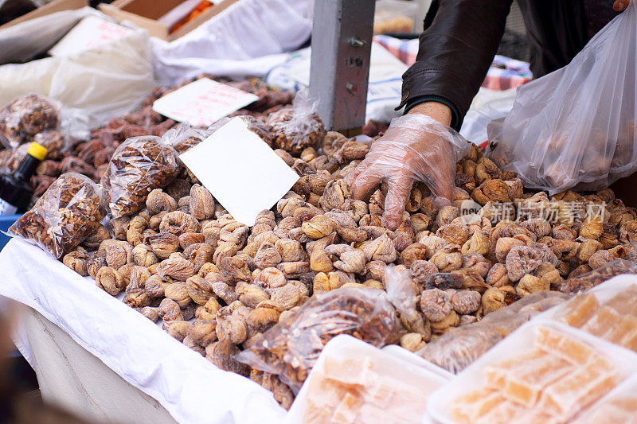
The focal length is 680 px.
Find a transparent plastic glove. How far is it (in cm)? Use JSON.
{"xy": [408, 163], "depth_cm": 86.9}
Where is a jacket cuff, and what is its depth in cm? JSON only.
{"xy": [437, 90], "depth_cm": 95.2}
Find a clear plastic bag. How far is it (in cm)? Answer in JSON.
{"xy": [318, 330], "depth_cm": 63.5}
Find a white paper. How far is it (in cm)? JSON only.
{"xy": [240, 170], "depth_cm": 93.6}
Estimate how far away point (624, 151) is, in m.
0.90
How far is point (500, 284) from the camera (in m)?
0.74
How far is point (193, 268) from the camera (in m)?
0.80
